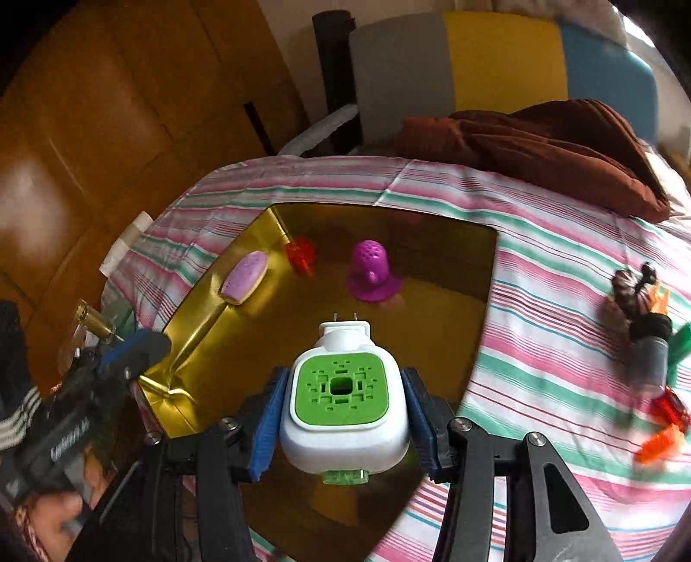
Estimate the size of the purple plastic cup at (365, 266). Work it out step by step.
True span ≈ 5.6 cm
Opposite edges: (354, 246), (383, 300)
Span in pixels = √((383 - 354)² + (300 - 246)²) = 61 px
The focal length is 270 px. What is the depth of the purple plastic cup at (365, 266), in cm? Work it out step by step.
Distance = focal length · true span / span in pixels = 270 · 5.6 / 61 = 24.8 cm
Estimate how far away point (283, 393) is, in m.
0.10
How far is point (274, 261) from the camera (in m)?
0.33
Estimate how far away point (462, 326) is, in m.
0.21
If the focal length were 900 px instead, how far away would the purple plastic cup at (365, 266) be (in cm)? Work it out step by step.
Distance = focal length · true span / span in pixels = 900 · 5.6 / 61 = 82.6 cm
